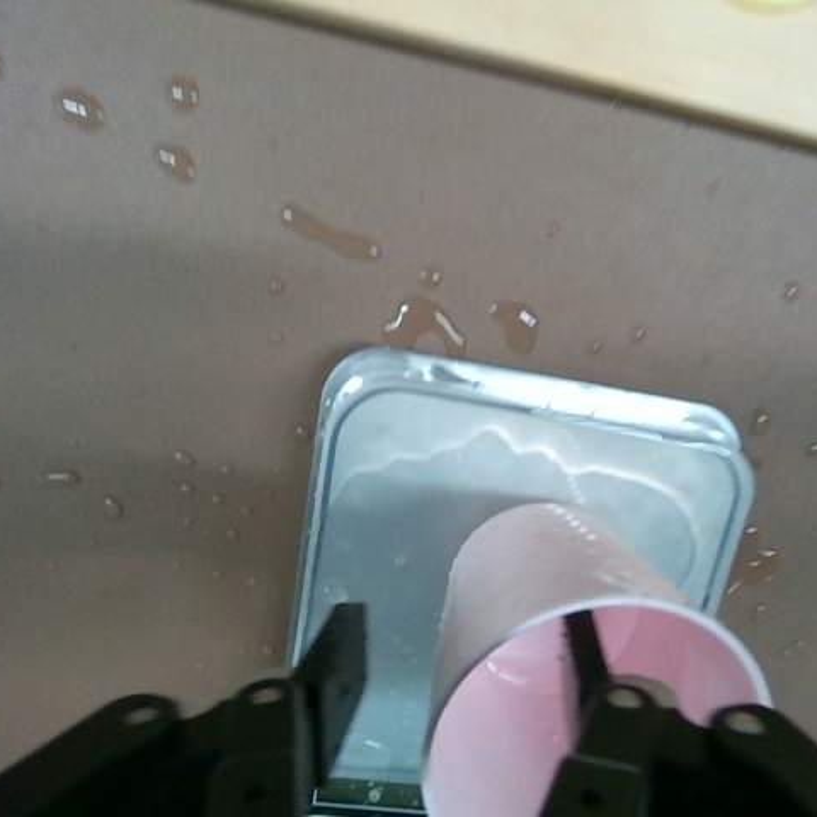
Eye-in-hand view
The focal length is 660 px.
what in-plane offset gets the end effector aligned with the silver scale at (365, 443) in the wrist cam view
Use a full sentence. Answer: To line the gripper up with the silver scale at (365, 443), it should move 1.3 inches to the left and 2.0 inches up.
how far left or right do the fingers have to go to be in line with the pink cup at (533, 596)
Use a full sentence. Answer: The lateral move that lines the hand up with the pink cup at (533, 596) is 0.7 inches to the right.
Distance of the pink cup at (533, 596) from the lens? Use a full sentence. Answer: By my estimate, the pink cup at (533, 596) is 5.5 inches from the camera.
